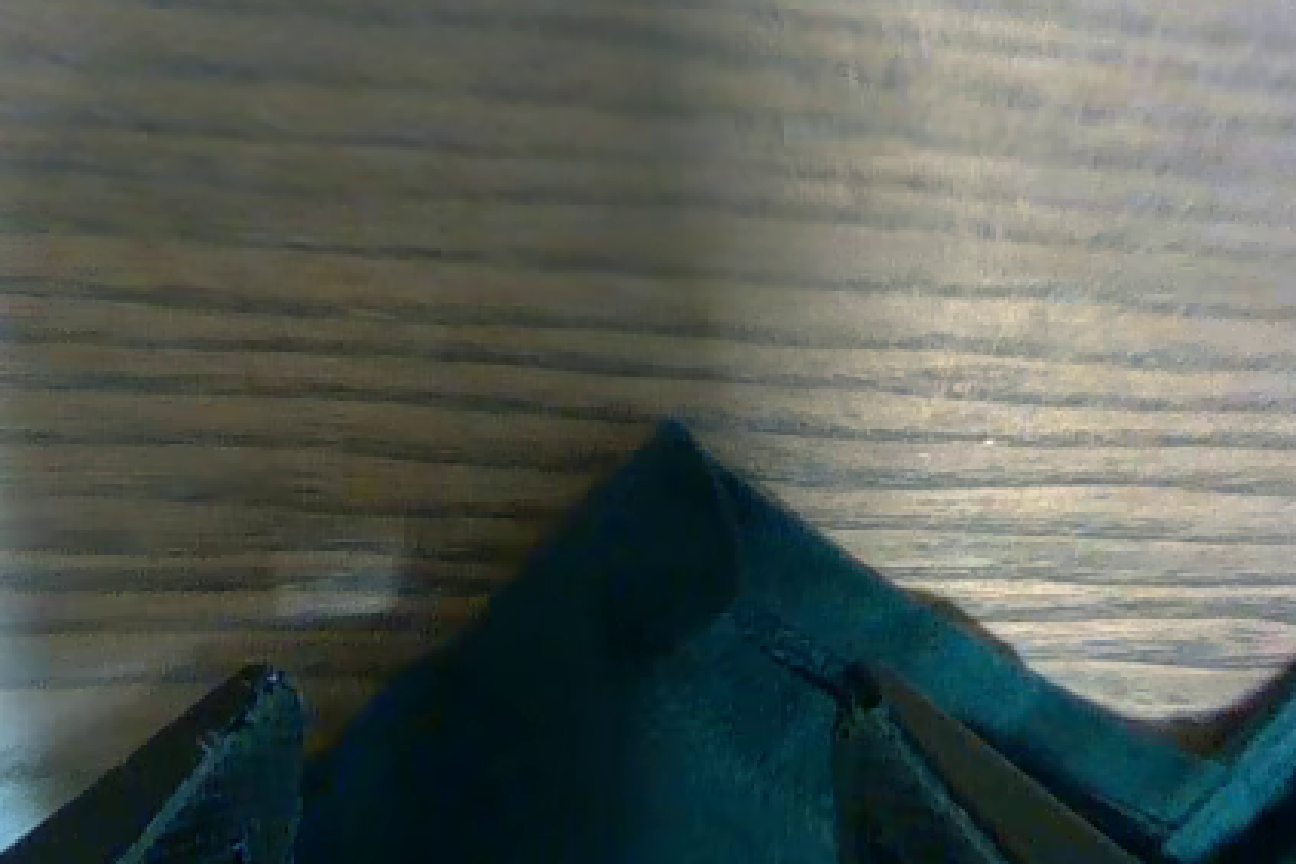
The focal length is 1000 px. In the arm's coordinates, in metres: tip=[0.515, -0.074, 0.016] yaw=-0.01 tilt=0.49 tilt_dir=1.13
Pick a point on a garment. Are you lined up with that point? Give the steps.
Garment: pixel (644, 758)
Going straight down, the gripper lands at: (500, 653)
Gap right in the image ≈ 0.018 m
Gap up in the image ≈ -0.014 m
Image right, in the arm's axes = (cos(yaw), sin(yaw)) = (cos(-0.01), sin(-0.01)) = (1.000, -0.010)
Image up, in the arm's axes = (-sin(yaw), cos(yaw)) = (0.010, 1.000)
Move = gap right × image right + gap up × image up = 0.018 × (1.000, -0.010) + (-0.014) × (0.010, 1.000) = (0.018, -0.014) m
Target = tip + move = (0.515, -0.074) + (0.018, -0.014) = (0.533, -0.088) m
Distance to move = √(0.018² + (-0.014)²) = 0.023 m
Lined up (within 0.02 m)? 0.023 ≥ 0.02, so no
